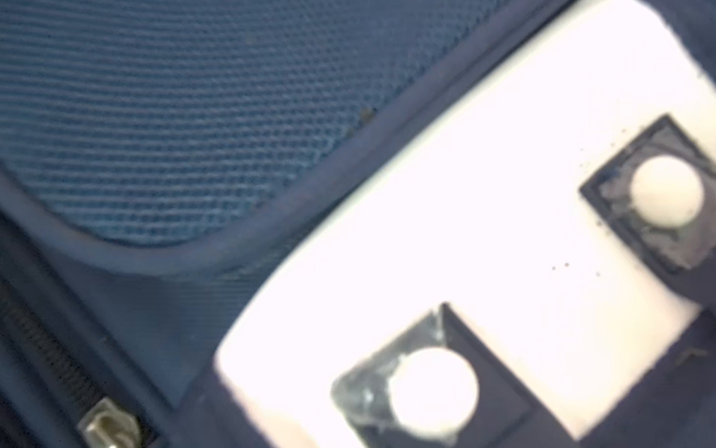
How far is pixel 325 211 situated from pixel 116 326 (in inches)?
2.03

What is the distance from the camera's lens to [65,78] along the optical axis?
0.339 feet

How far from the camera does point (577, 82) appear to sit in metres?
0.095

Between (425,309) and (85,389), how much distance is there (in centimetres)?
7.8

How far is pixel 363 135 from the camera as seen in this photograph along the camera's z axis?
0.302 ft

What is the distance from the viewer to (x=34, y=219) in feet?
0.309

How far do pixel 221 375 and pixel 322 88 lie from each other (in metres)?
0.053

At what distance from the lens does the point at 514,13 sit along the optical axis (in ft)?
0.318

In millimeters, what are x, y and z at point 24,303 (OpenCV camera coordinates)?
(-71, 17, 119)

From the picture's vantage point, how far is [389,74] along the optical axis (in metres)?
0.095

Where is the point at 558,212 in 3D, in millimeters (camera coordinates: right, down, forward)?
(40, -2, 89)

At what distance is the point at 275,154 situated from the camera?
93mm

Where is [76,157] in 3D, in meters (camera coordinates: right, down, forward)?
(-0.049, -0.011, 0.098)

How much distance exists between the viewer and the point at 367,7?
10.2 centimetres

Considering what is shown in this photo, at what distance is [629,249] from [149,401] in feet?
0.337

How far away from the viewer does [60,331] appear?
0.117 m

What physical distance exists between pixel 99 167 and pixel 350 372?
0.187 ft
